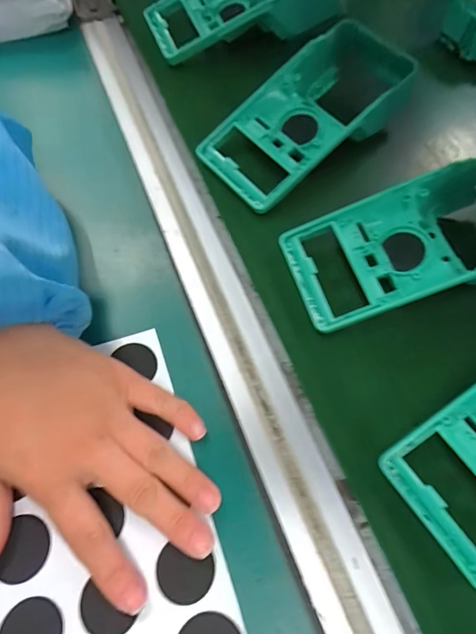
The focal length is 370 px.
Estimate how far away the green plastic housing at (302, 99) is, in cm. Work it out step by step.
Opposite edges: (233, 191), (390, 46)
Physical size ≈ 17.2 cm
Size in the image = √((390 - 233)² + (191 - 46)²) = 214 px
Depth = focal length × physical size / size in the image = 370 × 17.2 / 214 = 29.7 cm
